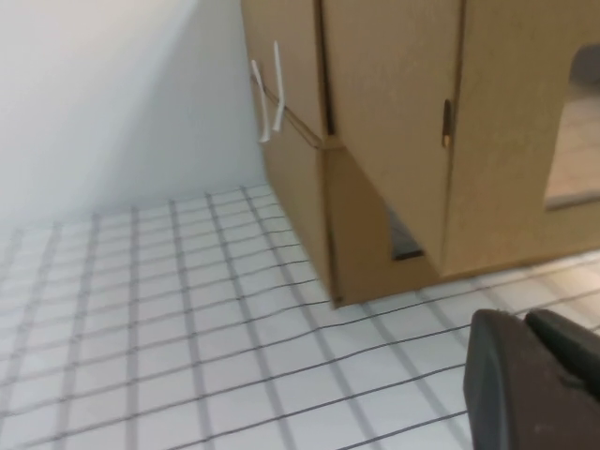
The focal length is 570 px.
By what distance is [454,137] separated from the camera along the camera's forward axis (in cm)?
20.8

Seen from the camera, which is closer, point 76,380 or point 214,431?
point 214,431

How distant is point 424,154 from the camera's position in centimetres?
23.6

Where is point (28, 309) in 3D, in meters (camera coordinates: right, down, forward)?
(-0.241, 0.070, 0.509)

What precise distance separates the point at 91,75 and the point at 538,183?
512mm

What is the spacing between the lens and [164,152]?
659 millimetres

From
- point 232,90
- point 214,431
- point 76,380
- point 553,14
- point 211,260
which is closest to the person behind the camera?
point 553,14

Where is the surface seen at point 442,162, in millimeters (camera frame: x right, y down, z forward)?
(54, -26, 220)

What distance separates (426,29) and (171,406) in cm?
27.4

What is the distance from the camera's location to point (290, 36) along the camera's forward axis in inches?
15.94

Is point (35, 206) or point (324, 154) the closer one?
point (324, 154)

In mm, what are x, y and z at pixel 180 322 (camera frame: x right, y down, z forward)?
(-96, 73, 451)

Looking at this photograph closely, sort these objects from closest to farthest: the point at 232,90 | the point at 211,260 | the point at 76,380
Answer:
the point at 76,380 < the point at 211,260 < the point at 232,90

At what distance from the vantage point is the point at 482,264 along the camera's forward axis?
0.787 ft

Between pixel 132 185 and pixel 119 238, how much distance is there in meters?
0.077

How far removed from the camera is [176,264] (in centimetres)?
54.2

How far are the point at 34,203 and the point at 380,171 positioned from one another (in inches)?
19.43

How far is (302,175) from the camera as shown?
450mm

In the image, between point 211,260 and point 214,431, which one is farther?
point 211,260

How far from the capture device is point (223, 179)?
2.259ft

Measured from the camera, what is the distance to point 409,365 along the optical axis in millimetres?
363

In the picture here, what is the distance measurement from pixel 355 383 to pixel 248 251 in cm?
21.8

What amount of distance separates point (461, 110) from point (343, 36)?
0.127 metres
